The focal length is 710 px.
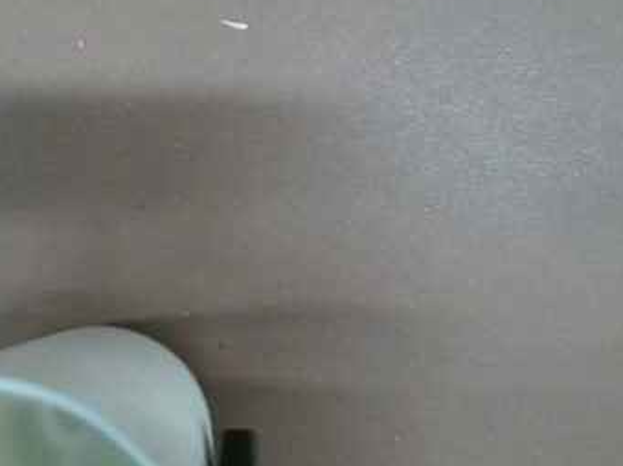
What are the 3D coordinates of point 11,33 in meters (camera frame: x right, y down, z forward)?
(-0.076, -0.050, 0.172)

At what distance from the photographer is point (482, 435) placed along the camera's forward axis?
19.4 centimetres

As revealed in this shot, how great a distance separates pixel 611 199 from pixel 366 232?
63 mm

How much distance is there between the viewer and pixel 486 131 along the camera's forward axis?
0.602 ft

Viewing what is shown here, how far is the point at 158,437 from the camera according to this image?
13.0 cm

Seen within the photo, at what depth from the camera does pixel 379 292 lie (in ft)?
0.613

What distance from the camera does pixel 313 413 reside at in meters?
0.190

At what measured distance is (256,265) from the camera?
184 mm

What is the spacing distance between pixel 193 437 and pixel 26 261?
0.067 meters

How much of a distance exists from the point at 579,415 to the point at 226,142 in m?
0.117

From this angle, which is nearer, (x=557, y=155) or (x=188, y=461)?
(x=188, y=461)

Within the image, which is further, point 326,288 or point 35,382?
point 326,288

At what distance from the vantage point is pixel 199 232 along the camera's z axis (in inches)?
7.15

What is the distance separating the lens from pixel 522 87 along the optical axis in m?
0.183

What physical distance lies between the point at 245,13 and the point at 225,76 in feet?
0.053

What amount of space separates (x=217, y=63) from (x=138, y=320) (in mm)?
69

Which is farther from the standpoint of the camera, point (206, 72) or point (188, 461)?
point (206, 72)

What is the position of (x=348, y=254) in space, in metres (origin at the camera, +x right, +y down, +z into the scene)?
(0.009, 0.005, 0.185)

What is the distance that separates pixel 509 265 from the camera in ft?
0.618

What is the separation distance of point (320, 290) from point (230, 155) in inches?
1.65

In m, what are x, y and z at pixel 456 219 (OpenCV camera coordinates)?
(0.037, -0.004, 0.186)
